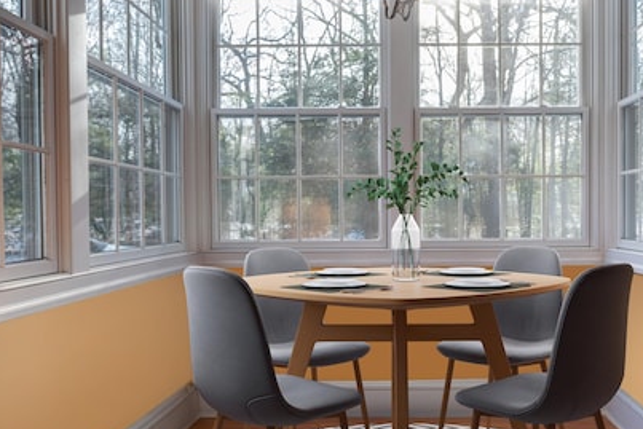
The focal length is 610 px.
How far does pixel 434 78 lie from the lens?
3676 millimetres

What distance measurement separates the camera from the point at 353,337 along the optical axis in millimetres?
2407

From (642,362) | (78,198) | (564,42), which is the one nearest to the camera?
(78,198)

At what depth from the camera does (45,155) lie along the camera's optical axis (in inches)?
90.1

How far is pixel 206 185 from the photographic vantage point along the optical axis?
3.80 meters

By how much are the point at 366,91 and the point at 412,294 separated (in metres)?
1.99

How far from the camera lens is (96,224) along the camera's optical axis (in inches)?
107

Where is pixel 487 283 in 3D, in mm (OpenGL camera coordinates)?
(624, -258, -2250)

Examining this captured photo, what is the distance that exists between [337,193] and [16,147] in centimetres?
194

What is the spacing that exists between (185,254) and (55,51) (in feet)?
4.91

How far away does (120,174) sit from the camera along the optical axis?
293 cm

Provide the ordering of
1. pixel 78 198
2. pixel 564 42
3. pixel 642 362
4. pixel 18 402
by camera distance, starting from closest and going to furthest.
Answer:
pixel 18 402
pixel 78 198
pixel 642 362
pixel 564 42

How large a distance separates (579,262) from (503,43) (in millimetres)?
1388

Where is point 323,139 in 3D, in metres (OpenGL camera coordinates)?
(0.02, 0.45, -3.76)

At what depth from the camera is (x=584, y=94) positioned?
11.7 feet

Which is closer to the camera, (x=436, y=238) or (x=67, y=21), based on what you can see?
(x=67, y=21)

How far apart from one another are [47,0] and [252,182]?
1677mm

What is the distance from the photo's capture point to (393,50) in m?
3.65

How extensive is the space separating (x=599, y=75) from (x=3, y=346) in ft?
10.7

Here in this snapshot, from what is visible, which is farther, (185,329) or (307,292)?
(185,329)

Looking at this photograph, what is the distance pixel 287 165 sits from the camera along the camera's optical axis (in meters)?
3.78

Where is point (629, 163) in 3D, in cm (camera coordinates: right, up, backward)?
(173, 29, -330)

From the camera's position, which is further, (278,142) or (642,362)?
(278,142)
